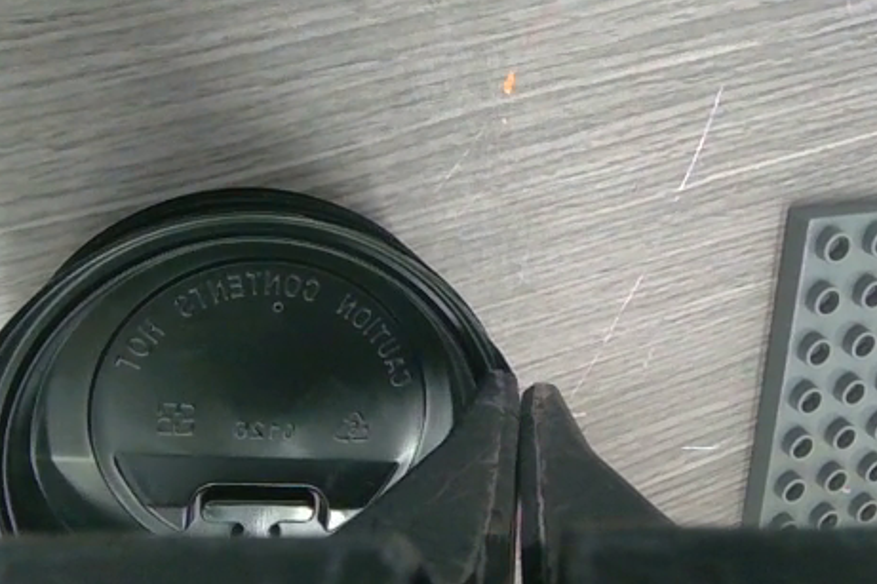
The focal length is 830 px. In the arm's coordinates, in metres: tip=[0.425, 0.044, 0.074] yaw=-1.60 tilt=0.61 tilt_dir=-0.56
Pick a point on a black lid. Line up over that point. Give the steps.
Black lid: at (223, 381)
Spot straight below the gripper: (442, 292)
Offset right in the picture ≈ -0.050 m
Offset up in the picture ≈ 0.007 m, after correcting for the viewing angle (in raw pixels, the point is below the landing spot)
Picture right, in the arm's axes = (cos(yaw), sin(yaw)) = (cos(-1.60), sin(-1.60)) = (-0.029, -1.000)
Picture up, in the arm's axes = (-sin(yaw), cos(yaw)) = (1.000, -0.029)
Move = offset right × picture right + offset up × picture up = -0.050 × (-0.029, -1.000) + 0.007 × (1.000, -0.029) = (0.008, 0.050) m
Goal = tip + move = (0.425, 0.044) + (0.008, 0.050) = (0.433, 0.094) m
Distance to move = √(0.008² + 0.050²) = 0.051 m
Lined up to begin with (within 0.02 m)? 0.051 ≥ 0.02, so no
